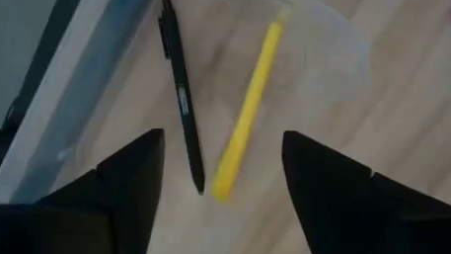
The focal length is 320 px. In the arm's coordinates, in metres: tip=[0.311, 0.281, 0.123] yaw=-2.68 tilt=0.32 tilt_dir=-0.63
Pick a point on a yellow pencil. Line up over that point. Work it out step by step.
Yellow pencil: at (248, 109)
Spot straight below the gripper: (241, 108)
Gap right in the image ≈ 0.005 m
Gap up in the image ≈ 0.000 m
Image right, in the arm's axes = (cos(yaw), sin(yaw)) = (cos(-2.68), sin(-2.68)) = (-0.895, -0.445)
Image up, in the arm's axes = (-sin(yaw), cos(yaw)) = (0.445, -0.895)
Move = gap right · image right + gap up · image up = 0.005 · (-0.895, -0.445) + 0.000 · (0.445, -0.895) = (-0.004, -0.002) m
New position = tip + move = (0.311, 0.281) + (-0.004, -0.002) = (0.307, 0.279) m
Length of the move = √((-0.004)² + (-0.002)²) = 0.004 m
Lined up before the move (within 0.02 m)? 0.004 < 0.02, so yes
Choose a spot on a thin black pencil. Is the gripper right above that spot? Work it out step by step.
Thin black pencil: at (182, 109)
Spot straight below the gripper: (241, 108)
Gap right in the image ≈ -0.043 m
Gap up in the image ≈ -0.001 m
Image right, in the arm's axes = (cos(yaw), sin(yaw)) = (cos(-2.68), sin(-2.68)) = (-0.895, -0.445)
Image up, in the arm's axes = (-sin(yaw), cos(yaw)) = (0.445, -0.895)
Move = gap right · image right + gap up · image up = -0.043 · (-0.895, -0.445) + (-0.001) · (0.445, -0.895) = (0.038, 0.020) m
New position = tip + move = (0.311, 0.281) + (0.038, 0.020) = (0.349, 0.301) m
Length of the move = √(0.038² + 0.020²) = 0.043 m
Lined up (within 0.02 m)? 0.043 ≥ 0.02, so no
